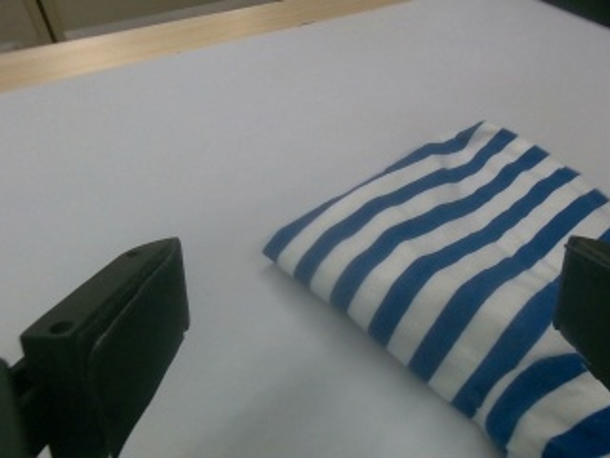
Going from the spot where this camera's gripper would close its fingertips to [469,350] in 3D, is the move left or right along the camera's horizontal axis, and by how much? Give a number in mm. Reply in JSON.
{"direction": "right", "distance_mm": 38}

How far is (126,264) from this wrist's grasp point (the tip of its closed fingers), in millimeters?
59

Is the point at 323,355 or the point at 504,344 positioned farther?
the point at 323,355

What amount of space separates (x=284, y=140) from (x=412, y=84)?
4.57 inches

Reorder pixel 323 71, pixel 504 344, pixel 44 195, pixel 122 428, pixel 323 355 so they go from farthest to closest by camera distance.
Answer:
pixel 323 71
pixel 44 195
pixel 323 355
pixel 504 344
pixel 122 428

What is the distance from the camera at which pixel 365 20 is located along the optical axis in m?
0.372

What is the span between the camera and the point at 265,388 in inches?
5.79

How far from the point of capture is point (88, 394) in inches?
2.45

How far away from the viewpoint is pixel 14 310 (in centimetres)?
16.4

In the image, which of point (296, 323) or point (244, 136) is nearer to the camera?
point (296, 323)

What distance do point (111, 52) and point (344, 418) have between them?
340 millimetres

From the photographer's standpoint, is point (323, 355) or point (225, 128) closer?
point (323, 355)

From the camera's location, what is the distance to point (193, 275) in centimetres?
17.8

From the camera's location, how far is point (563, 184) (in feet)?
0.648

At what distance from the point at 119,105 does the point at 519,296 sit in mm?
243

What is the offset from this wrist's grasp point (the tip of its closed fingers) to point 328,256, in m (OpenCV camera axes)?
(-0.007, 0.003, 0.048)

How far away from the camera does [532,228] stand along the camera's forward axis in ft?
0.595

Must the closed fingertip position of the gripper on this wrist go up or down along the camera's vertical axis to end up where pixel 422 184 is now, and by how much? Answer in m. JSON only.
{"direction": "up", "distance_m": 0.028}

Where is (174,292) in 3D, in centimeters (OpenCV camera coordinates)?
(-2.8, 1.4, 9.1)

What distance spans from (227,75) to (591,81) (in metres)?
0.286

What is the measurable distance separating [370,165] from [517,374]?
13.7cm

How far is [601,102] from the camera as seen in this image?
295 mm

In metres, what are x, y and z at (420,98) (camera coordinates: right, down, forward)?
(0.080, -0.090, 0.281)

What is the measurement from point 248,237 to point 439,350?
0.318ft

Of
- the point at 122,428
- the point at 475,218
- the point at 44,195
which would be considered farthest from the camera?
the point at 44,195

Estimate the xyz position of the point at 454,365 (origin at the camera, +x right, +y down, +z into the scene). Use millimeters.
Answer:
(50, 45, 135)

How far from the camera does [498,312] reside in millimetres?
131
